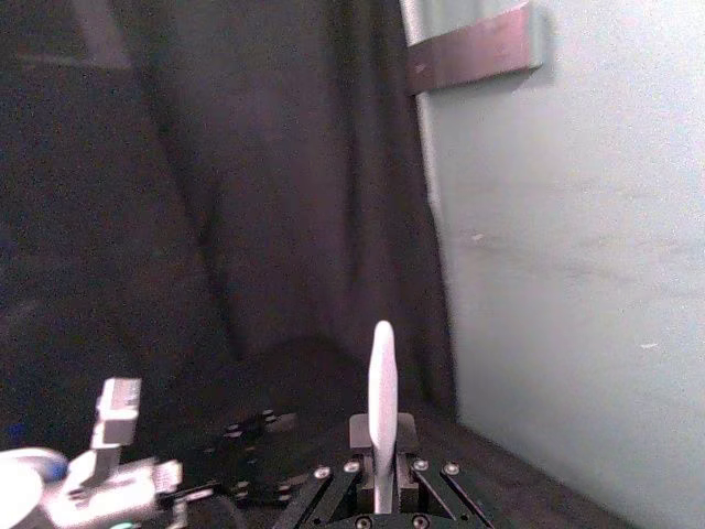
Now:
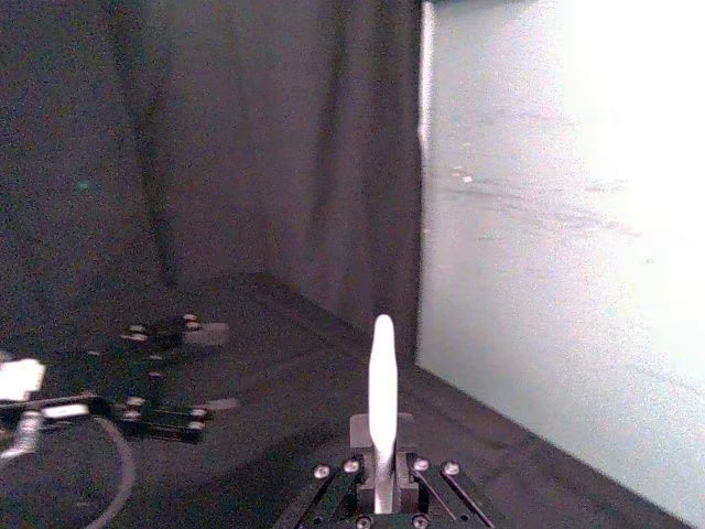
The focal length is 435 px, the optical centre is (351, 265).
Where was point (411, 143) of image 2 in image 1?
[424, 209]
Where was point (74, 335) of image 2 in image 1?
[173, 414]
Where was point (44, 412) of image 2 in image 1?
[186, 497]
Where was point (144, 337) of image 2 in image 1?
[239, 433]
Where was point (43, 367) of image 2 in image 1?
[181, 464]
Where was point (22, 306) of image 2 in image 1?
hidden
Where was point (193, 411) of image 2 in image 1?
[280, 487]
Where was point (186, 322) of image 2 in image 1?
[265, 417]
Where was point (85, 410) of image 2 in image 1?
[210, 492]
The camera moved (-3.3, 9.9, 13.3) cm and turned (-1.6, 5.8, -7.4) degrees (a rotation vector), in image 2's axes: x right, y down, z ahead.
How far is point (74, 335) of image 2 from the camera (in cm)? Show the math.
Same point in image 1: (173, 414)
Lens distortion: small
Corrected for the turn = (173, 414) rotated by (1.6, -5.8, 7.4) degrees = (103, 380)
Disparity in y = 380 − 335 = 45 px
Pixels from centre = 380 − 265 = 115 px
Depth = (focal length × move down − pixels from centre × move ahead) / disparity = (435 × 9.9 − 115 × 13.3) / 45 = (4306.5 − 1529.5) / 45 = 2777 / 45 = 61.7 cm
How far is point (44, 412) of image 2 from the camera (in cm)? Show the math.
Same point in image 1: (186, 497)
Lens distortion: small
Corrected for the turn = (186, 497) rotated by (1.6, -5.8, 7.4) degrees = (107, 466)
Disparity in x = 107 − 44 = 63 px
Pixels from centre = 107 − 351 = -244 px
Depth = (focal length × move right − pixels from centre × move ahead) / disparity = (435 × (-3.3) − (-244) × 13.3) / 63 = (-1435.5 − (-3245.2)) / 63 = 1809.7 / 63 = 28.7 cm
